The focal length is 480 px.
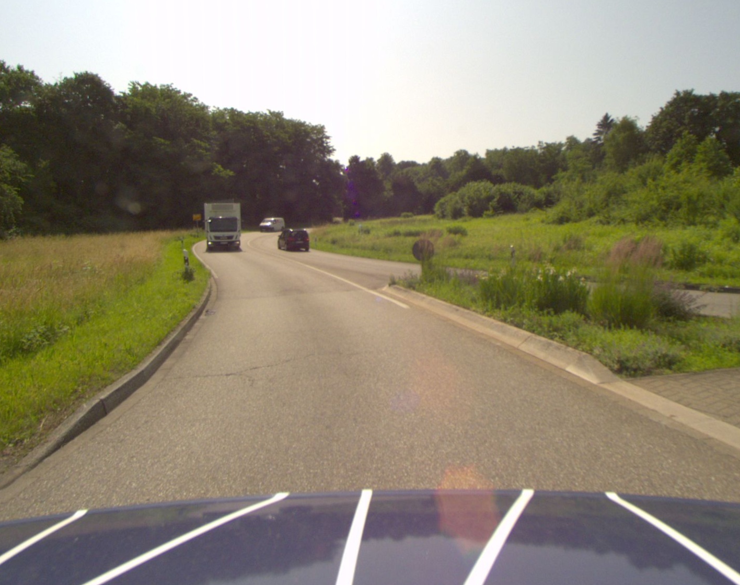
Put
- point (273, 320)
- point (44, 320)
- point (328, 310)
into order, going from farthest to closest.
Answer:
point (328, 310) → point (273, 320) → point (44, 320)

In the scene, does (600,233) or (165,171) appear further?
(165,171)

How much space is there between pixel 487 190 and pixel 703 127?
50028 millimetres

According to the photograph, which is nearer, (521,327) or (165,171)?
(521,327)

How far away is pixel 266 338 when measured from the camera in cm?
813

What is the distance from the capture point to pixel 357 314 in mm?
9865

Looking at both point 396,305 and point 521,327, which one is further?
point 396,305

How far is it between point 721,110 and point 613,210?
6359 centimetres

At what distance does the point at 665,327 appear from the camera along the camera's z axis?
7.27 metres

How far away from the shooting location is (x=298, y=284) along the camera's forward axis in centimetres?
1555

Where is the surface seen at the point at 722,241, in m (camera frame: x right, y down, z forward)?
(12.14, -1.81, 16.37)

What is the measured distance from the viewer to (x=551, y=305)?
766 centimetres

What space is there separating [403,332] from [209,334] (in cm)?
357

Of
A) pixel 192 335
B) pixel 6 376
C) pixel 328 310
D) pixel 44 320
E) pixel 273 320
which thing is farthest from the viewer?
pixel 328 310

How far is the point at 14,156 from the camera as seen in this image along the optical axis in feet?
170

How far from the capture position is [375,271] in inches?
781

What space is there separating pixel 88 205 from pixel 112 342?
62541mm

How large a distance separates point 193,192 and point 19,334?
67775mm

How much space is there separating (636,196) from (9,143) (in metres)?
65.4

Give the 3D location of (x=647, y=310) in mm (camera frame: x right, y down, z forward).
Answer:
(3884, 239, 6730)

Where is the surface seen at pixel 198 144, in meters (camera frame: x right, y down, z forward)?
(-25.36, -21.88, 68.55)

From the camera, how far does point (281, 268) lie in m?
21.7

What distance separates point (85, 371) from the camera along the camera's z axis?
5718 millimetres
